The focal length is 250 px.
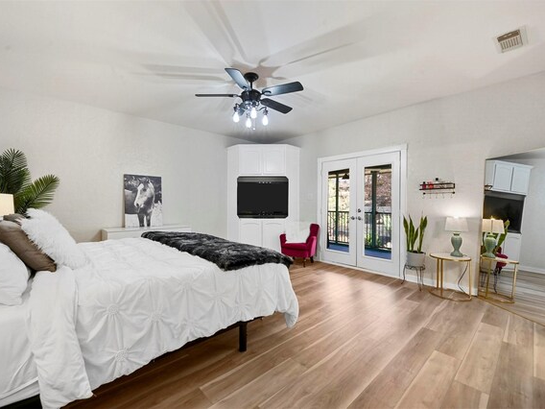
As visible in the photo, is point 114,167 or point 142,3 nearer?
point 142,3

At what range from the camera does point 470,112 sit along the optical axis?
3.35 meters

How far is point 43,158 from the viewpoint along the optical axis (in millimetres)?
3487

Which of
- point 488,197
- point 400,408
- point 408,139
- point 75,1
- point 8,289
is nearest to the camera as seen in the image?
point 8,289

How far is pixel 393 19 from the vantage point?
81.1 inches

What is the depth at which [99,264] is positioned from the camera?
1913 millimetres

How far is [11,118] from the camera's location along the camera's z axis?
10.7ft

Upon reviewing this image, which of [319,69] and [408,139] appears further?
[408,139]

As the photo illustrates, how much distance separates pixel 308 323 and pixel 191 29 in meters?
2.87

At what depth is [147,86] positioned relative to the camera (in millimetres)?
3213

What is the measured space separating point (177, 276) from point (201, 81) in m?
2.43

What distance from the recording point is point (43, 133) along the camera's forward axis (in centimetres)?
348

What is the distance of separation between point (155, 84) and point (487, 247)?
4537mm

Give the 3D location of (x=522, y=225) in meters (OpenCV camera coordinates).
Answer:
(2.66, 0.22, 2.71)

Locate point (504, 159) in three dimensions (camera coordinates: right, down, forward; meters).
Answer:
(2.74, -0.53, 3.01)

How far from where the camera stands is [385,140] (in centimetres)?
418

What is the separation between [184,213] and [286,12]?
3.80 meters

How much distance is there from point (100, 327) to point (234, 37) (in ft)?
7.85

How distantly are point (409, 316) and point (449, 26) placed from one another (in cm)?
271

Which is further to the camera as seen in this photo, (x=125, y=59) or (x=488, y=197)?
(x=488, y=197)

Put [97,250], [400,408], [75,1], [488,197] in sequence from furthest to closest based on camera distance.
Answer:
[488,197] → [97,250] → [75,1] → [400,408]

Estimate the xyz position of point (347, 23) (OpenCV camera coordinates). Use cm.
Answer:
(62, -150, 209)

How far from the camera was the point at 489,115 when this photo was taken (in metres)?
3.21
